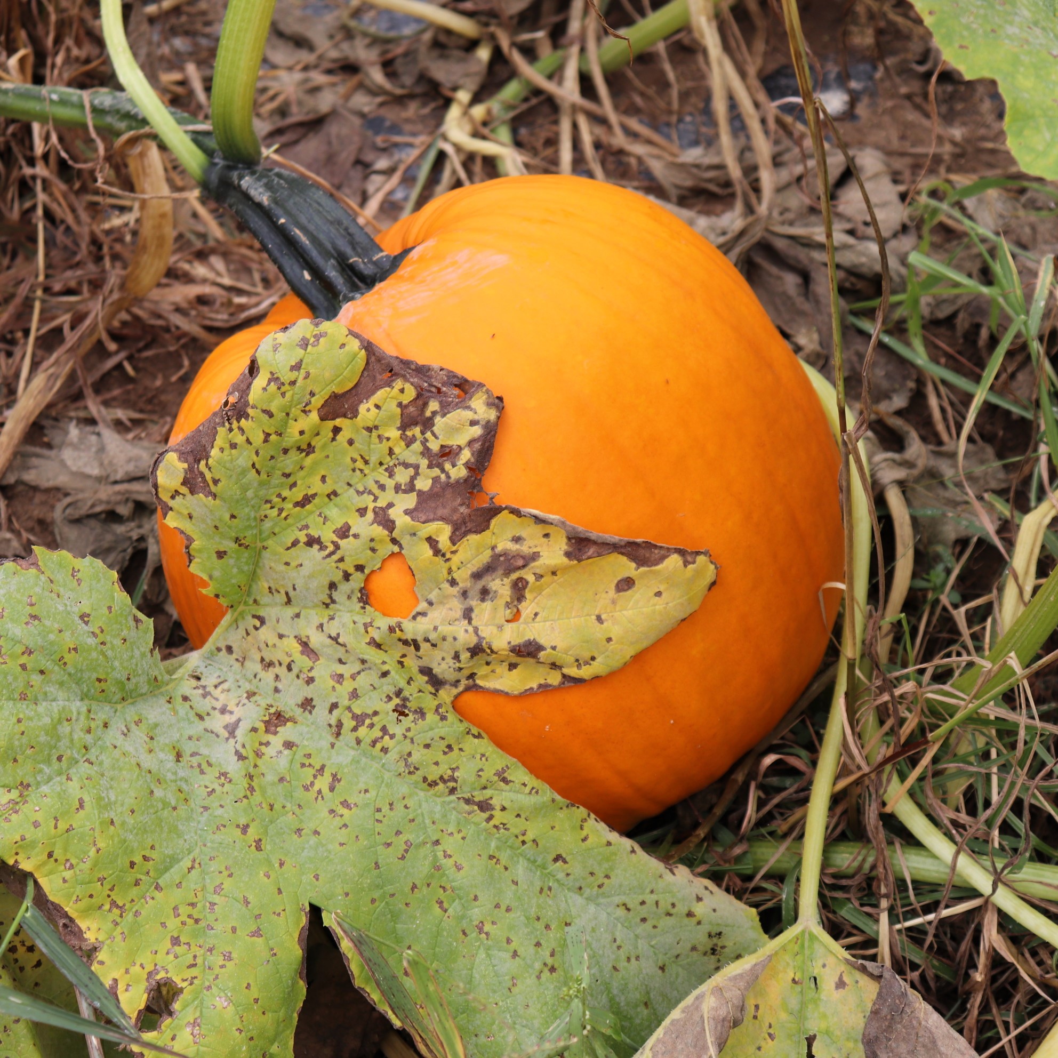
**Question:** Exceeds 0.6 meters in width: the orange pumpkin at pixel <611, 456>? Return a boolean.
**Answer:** false

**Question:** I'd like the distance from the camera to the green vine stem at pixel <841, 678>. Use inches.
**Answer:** Looks like 25.9 inches.

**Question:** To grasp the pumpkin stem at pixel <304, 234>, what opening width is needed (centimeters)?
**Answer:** About 3.6 centimeters, judging by the image.

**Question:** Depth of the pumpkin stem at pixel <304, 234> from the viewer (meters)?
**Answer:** Depth: 0.652 meters.

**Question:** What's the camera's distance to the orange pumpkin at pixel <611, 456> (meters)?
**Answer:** The depth is 0.593 meters.

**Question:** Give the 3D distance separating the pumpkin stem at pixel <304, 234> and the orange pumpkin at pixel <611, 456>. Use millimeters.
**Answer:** The distance is about 165 millimeters.

